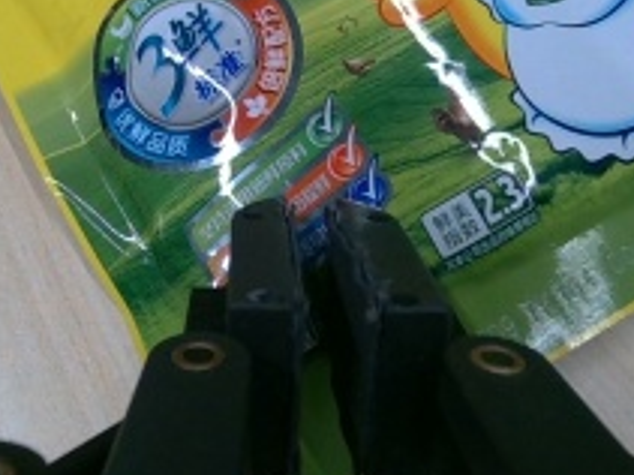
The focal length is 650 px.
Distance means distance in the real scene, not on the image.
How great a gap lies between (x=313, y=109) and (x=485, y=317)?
4.3 cm

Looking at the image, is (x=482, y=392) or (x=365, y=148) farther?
(x=365, y=148)

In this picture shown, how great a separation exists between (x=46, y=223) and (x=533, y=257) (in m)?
0.09

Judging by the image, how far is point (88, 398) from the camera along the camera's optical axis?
115 mm

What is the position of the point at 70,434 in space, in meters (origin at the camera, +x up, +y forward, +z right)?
(-0.035, 0.113, -0.044)

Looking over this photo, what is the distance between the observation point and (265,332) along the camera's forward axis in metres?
0.07

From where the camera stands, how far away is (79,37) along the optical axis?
122 mm

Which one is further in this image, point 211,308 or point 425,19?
point 425,19

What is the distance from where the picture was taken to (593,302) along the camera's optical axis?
11.8cm

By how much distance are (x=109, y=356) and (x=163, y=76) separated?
53 mm

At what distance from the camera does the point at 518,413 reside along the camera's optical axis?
0.206 feet

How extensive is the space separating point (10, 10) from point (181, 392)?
0.10m

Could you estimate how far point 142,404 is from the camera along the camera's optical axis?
0.197 ft

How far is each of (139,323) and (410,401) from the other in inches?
2.42

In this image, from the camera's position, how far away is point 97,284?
4.84 inches

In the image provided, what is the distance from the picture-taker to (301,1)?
118 mm

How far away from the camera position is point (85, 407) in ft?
0.38

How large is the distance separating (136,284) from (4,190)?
0.04 meters

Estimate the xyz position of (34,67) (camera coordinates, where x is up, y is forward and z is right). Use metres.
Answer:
(0.034, 0.124, -0.057)

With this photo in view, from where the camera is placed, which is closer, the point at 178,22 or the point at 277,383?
the point at 277,383

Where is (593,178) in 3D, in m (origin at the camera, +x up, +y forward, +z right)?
(0.010, 0.116, 0.046)
